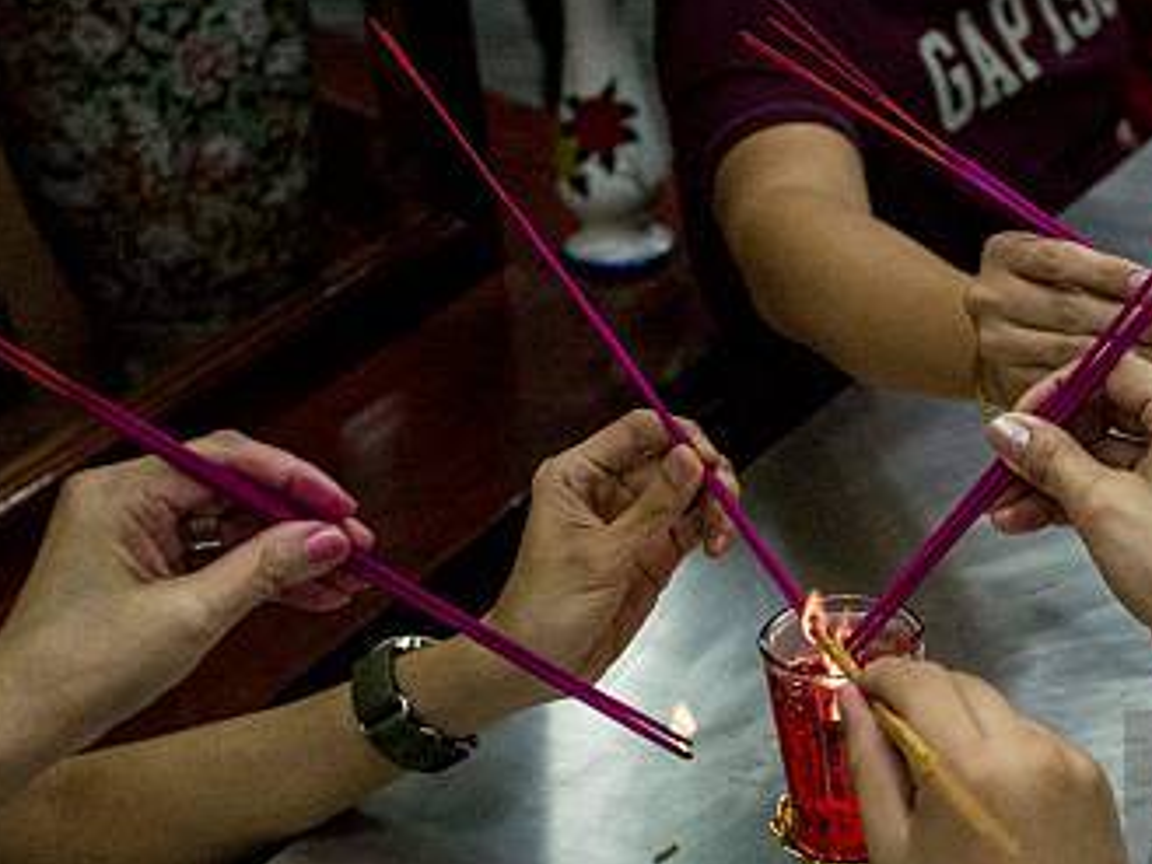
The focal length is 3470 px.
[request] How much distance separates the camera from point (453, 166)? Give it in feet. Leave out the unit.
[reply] 6.2
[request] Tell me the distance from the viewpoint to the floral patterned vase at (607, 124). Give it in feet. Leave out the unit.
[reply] 6.0
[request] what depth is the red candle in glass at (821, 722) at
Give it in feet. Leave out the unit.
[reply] 4.0
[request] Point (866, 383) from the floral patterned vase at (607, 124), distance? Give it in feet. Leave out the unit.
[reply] 1.1
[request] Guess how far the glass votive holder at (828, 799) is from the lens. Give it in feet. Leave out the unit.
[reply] 4.0
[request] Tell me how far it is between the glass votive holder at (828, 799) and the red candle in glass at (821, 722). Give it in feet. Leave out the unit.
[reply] 0.1
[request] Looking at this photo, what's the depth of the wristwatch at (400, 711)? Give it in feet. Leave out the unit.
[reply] 4.2
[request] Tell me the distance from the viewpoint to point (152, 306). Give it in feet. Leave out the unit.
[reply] 5.8
